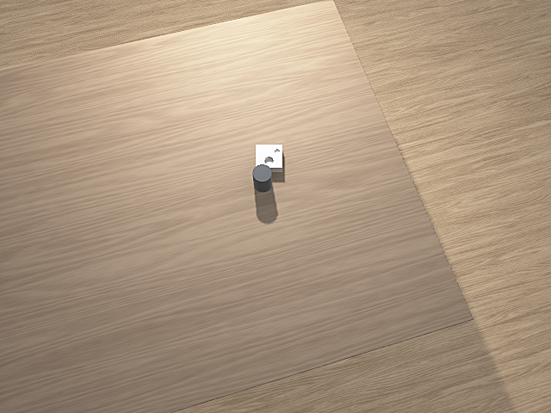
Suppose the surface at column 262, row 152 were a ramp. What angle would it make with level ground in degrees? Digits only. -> 1
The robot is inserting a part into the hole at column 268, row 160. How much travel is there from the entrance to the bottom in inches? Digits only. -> 0.4
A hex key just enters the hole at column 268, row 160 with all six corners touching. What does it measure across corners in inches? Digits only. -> 1.0
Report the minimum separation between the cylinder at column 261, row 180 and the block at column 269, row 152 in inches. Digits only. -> 0.4
